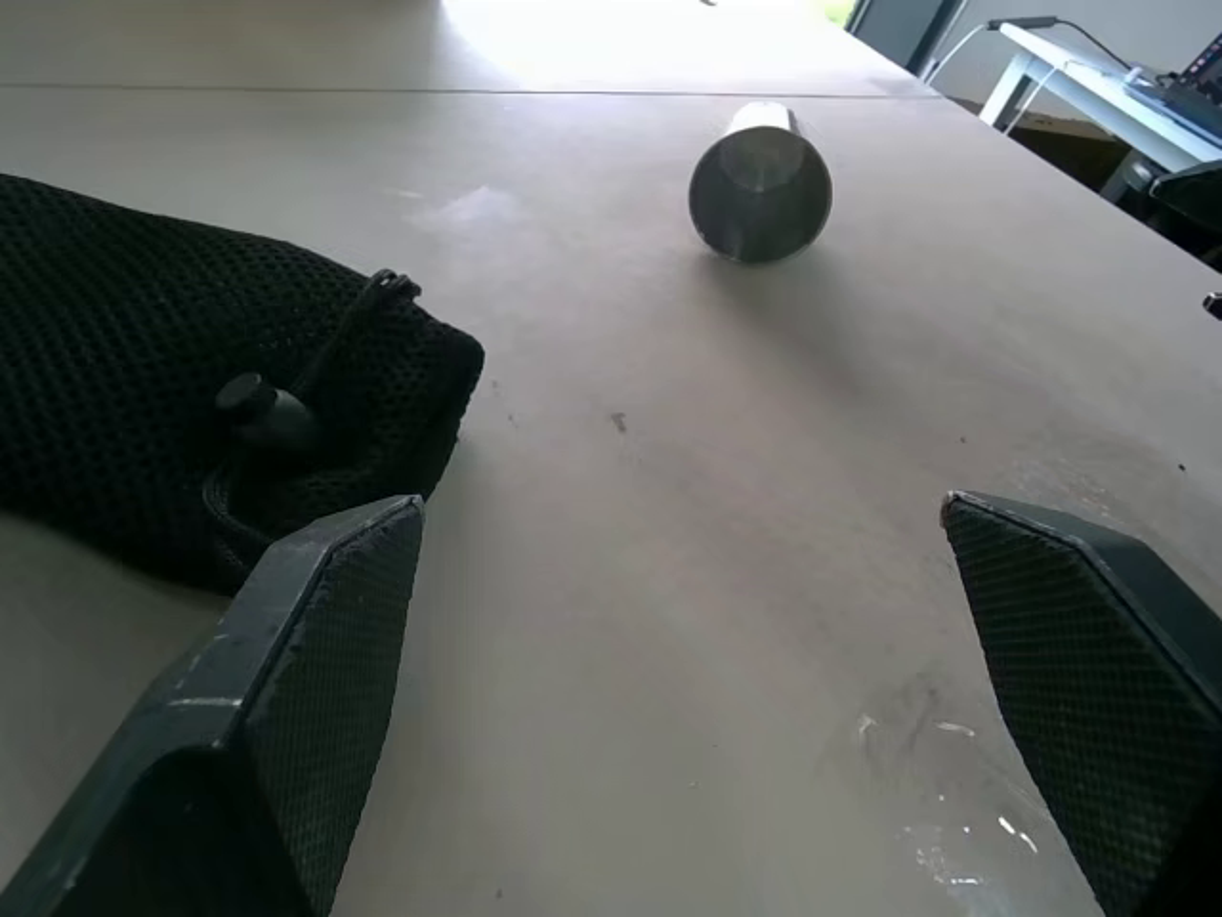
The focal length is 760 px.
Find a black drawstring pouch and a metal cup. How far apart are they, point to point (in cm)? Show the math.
Black drawstring pouch: at (134, 314), depth ≈ 15.5 cm
Metal cup: at (760, 182), depth ≈ 30.7 cm
Offset across the image ≈ 18.0 cm
Depth offset = 30.7 - 15.5 = 15.2 cm
Straight-line distance = √(offset across the image² + depth offset²) = √(18.0² + 15.2²) = 23.6 cm
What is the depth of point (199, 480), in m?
0.14
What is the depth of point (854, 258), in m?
0.36
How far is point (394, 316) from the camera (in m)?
0.17
